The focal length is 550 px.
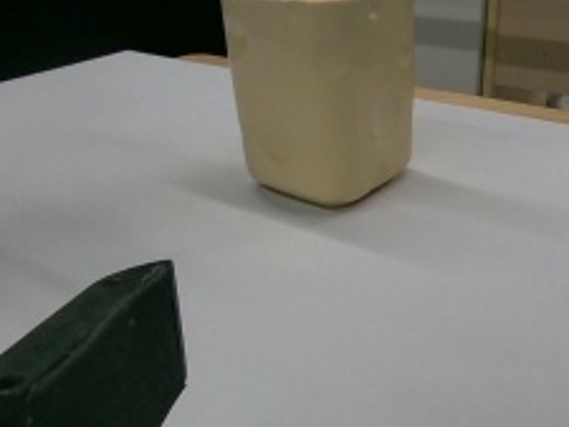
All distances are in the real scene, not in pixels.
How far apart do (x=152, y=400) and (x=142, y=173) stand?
1.022 feet

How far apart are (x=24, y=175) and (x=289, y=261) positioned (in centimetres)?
21.9

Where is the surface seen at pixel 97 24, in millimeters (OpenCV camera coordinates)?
(-339, -351, 1122)

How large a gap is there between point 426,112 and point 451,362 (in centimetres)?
28.5

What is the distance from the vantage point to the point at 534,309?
0.21 meters

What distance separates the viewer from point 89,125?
1.570 ft

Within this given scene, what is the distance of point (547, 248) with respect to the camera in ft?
0.82

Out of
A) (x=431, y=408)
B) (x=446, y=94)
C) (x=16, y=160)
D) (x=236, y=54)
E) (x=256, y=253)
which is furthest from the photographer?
(x=446, y=94)

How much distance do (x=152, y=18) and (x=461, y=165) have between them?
3.318 ft

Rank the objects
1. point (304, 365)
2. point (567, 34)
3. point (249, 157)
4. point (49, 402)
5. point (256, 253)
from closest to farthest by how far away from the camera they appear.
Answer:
point (49, 402) → point (304, 365) → point (256, 253) → point (249, 157) → point (567, 34)

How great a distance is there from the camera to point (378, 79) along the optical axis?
283 millimetres

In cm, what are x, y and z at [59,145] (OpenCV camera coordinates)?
(-16.2, -4.9, 44.4)

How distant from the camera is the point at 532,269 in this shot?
238 mm

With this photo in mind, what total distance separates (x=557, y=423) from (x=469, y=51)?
57.18 inches

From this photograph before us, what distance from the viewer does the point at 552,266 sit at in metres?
0.24

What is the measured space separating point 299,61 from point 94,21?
37.79 inches

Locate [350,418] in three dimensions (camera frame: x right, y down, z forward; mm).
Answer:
(22, 69, 179)

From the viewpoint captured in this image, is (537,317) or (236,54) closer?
(537,317)

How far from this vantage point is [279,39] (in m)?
0.27

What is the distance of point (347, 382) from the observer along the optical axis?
0.636 feet

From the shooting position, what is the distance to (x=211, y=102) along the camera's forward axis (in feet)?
1.67

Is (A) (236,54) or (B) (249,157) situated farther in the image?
(B) (249,157)

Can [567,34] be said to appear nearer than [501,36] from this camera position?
Yes
